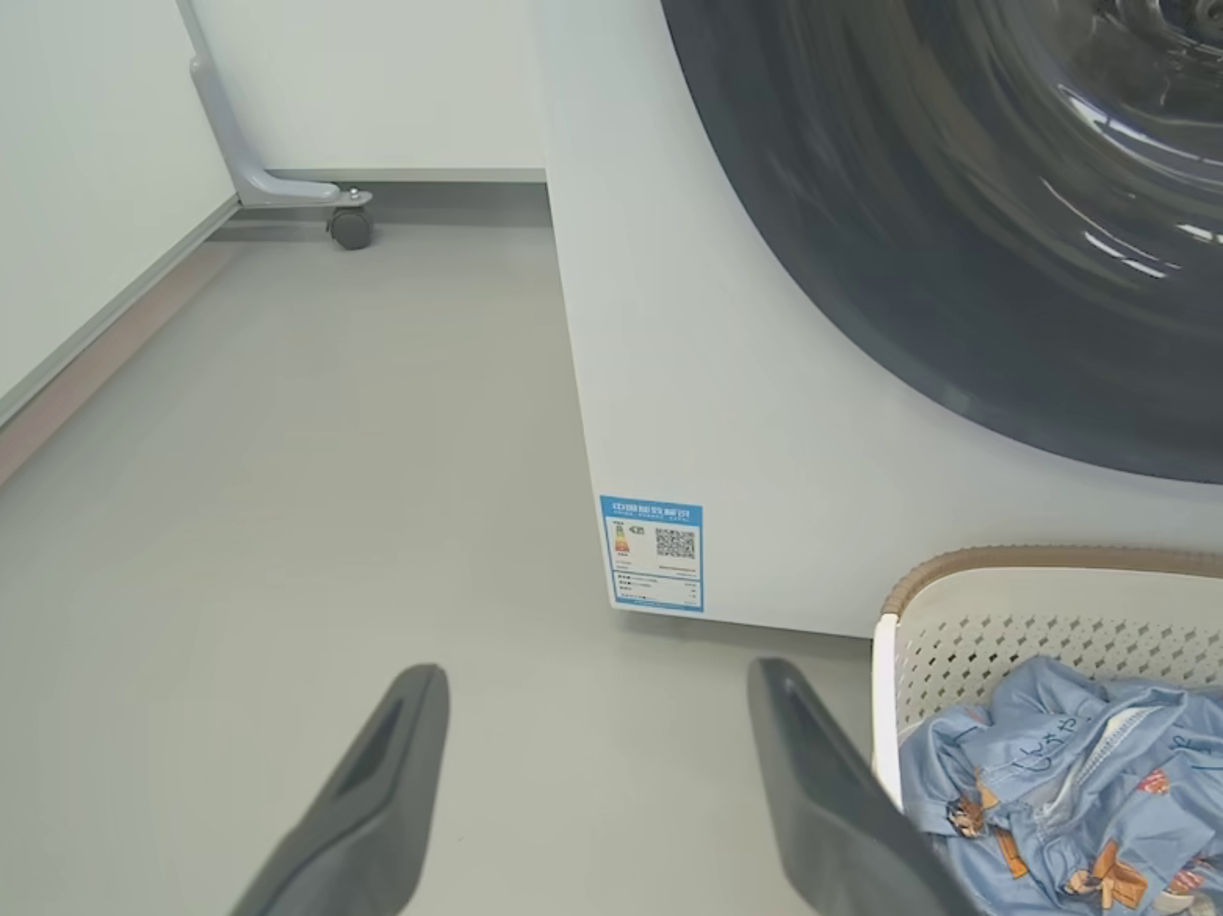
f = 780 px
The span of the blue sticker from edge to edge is 58 millimeters.
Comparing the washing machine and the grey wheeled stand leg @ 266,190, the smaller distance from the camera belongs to the washing machine.
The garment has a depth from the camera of 335 millimeters.
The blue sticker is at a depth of 457 millimeters.
